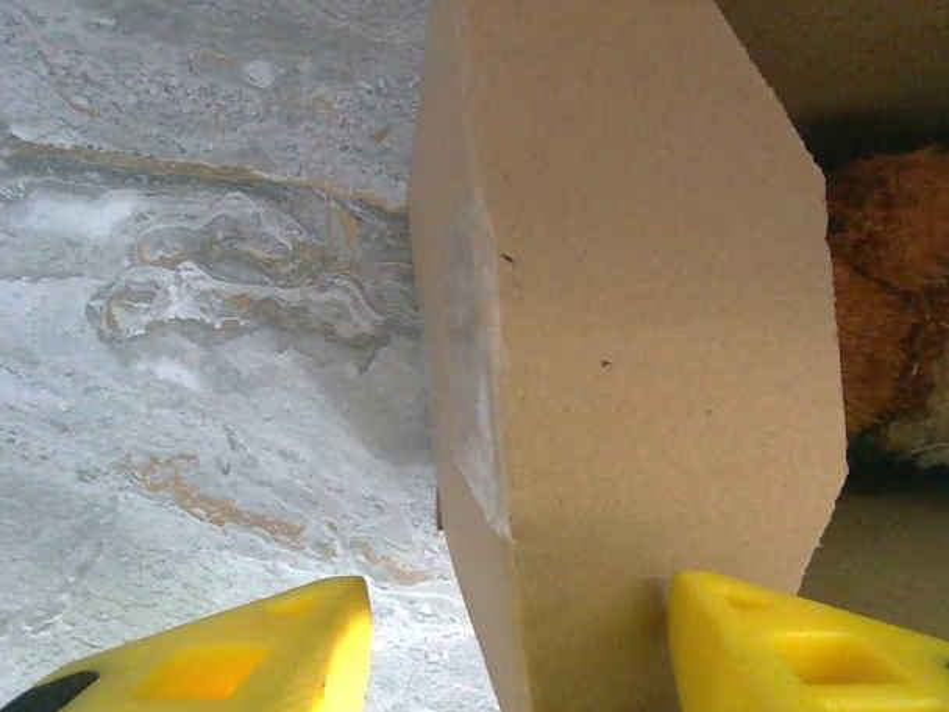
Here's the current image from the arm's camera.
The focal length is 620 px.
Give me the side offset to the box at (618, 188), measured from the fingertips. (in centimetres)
1.6 centimetres to the right
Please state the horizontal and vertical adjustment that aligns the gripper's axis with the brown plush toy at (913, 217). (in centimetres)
10.9 centimetres to the right and 3.9 centimetres up
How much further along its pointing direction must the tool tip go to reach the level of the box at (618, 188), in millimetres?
About 30 millimetres
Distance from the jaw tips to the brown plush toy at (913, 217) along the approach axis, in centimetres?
About 10.1 centimetres
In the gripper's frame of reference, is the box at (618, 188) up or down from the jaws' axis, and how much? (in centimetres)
5.7 centimetres up
